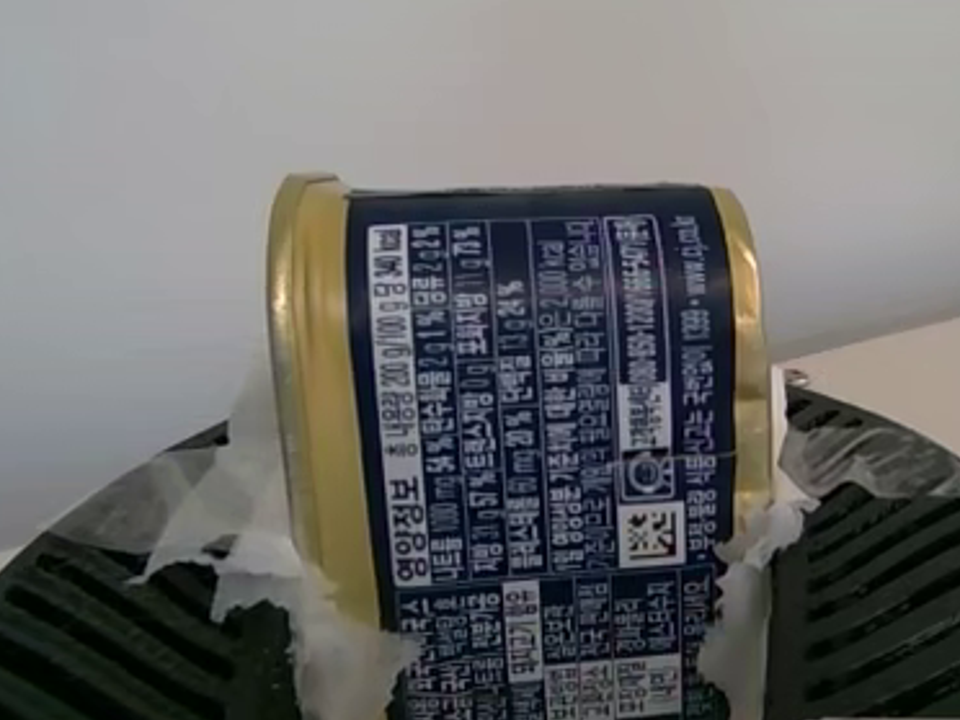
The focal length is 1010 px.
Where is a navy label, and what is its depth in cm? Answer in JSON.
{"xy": [545, 334], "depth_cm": 9.6}
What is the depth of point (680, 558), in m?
0.101
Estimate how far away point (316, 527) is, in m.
0.096
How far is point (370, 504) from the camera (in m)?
0.096
